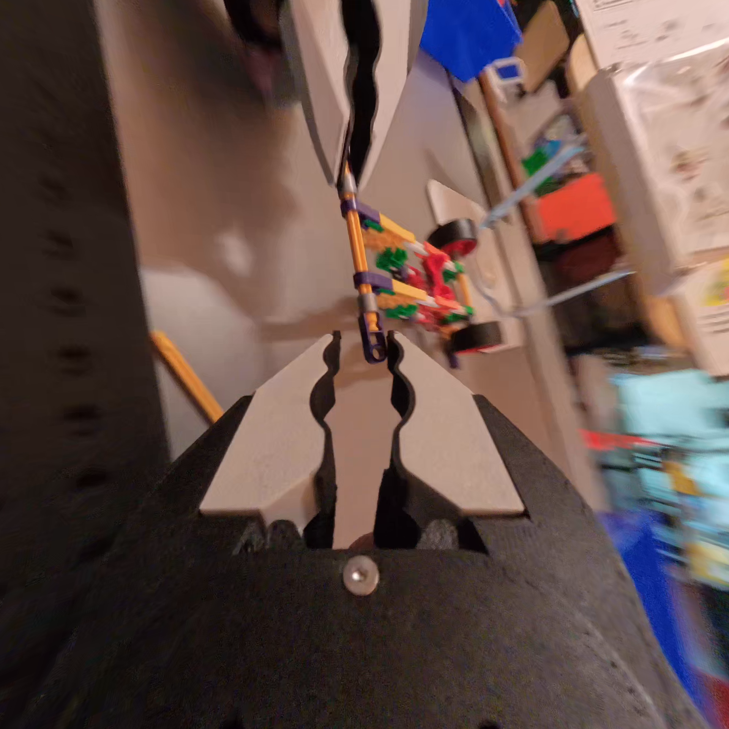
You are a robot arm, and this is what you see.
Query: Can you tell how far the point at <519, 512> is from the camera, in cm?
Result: 6.3 centimetres
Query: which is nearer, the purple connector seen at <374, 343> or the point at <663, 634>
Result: The purple connector seen at <374, 343>
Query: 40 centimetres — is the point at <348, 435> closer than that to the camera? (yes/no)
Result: Yes
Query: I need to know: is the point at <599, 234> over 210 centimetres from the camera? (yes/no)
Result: No
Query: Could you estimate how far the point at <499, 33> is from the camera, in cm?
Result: 49.3 centimetres
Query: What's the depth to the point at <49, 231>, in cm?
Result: 11.1 centimetres
